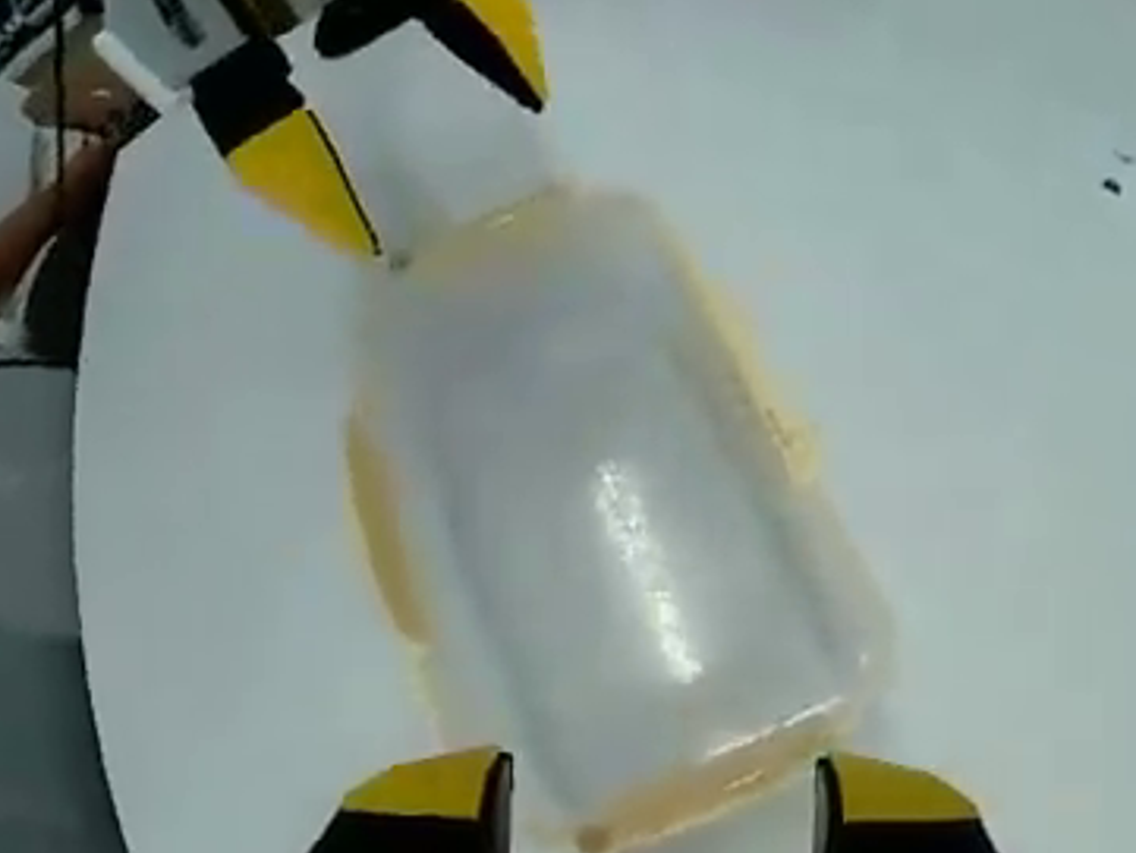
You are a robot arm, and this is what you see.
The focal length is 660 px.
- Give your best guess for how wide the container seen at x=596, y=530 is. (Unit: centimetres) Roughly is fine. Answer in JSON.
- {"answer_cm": 16}
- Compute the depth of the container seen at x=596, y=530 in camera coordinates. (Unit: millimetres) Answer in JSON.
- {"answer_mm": 235}
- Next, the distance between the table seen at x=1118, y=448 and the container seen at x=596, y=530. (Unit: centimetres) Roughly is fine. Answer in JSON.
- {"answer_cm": 21}
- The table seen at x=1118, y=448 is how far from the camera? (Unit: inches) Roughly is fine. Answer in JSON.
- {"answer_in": 9}
